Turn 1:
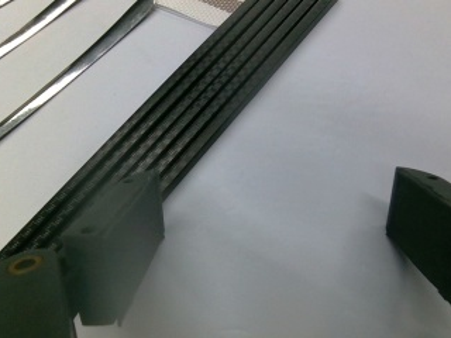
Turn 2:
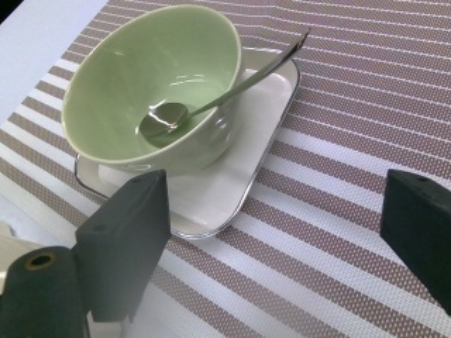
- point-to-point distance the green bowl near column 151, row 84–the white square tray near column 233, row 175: 99 millimetres
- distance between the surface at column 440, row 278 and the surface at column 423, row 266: 6 millimetres
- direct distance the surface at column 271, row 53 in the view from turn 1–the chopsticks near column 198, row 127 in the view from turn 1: 52 millimetres
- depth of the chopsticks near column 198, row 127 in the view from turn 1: 124 millimetres
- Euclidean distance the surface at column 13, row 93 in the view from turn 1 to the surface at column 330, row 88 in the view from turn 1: 142 millimetres
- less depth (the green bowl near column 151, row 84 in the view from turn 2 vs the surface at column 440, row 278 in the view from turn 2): the surface at column 440, row 278 in the view from turn 2
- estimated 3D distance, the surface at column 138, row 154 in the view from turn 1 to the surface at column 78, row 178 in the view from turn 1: 23 millimetres
